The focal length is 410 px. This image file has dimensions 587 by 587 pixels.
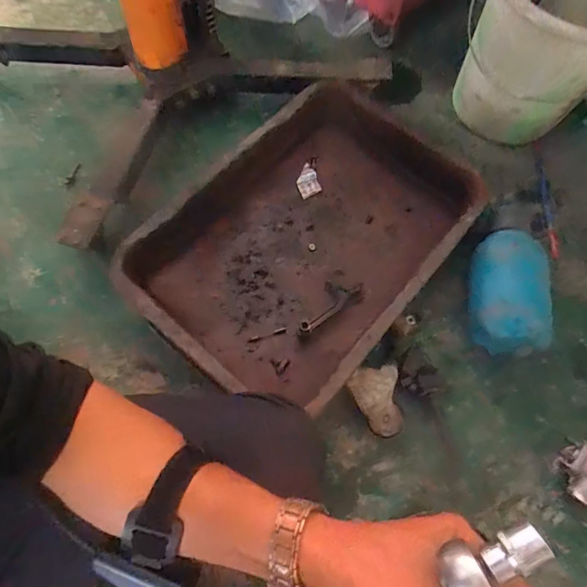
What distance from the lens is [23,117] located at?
880 mm

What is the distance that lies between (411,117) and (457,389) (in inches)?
26.34

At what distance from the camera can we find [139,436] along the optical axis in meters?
0.289

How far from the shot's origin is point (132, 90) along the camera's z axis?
36.15 inches

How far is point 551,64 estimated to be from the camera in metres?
0.744

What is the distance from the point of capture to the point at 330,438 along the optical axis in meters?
0.694

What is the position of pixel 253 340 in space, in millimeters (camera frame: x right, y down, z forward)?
(-73, 86, 748)

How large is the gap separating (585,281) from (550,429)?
1.052ft

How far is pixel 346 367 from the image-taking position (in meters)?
0.634

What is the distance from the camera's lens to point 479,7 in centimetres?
81.8

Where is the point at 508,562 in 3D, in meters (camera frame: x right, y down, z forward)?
(0.101, 0.127, 0.191)

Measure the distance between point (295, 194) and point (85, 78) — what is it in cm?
54.7

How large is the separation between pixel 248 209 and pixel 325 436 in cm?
46.6

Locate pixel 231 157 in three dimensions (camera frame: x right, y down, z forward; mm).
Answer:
(-120, -265, 786)

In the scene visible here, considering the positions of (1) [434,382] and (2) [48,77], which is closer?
(1) [434,382]

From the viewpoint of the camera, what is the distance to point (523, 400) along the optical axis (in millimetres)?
727

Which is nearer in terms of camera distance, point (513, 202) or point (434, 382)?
point (434, 382)

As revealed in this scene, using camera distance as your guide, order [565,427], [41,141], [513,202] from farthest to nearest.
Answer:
1. [41,141]
2. [513,202]
3. [565,427]

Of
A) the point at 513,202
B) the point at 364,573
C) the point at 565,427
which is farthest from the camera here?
the point at 513,202

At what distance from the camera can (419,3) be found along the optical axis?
0.958 m

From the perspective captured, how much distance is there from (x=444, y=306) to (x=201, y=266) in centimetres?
47.2

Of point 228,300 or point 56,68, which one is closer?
point 228,300

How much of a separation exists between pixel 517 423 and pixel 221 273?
1.976ft
